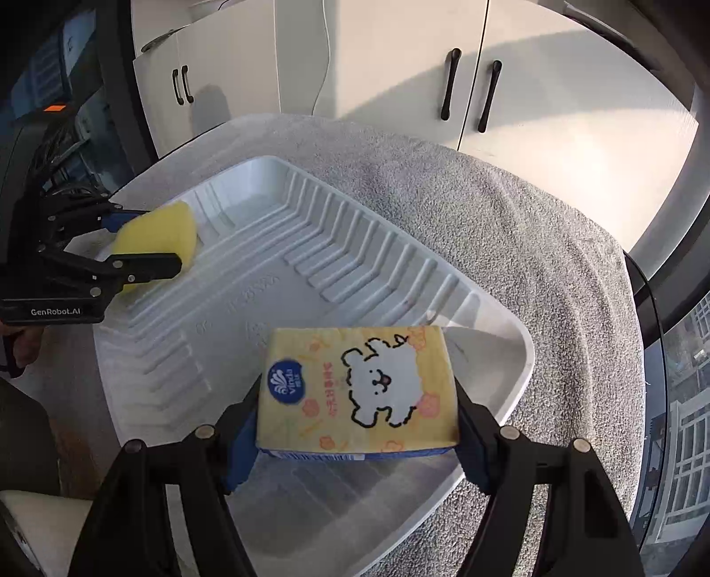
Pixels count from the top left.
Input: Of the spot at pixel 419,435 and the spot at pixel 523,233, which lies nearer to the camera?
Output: spot at pixel 419,435
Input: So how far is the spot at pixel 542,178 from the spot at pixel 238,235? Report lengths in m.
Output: 0.442
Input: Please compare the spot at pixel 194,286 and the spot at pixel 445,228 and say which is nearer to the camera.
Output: spot at pixel 194,286
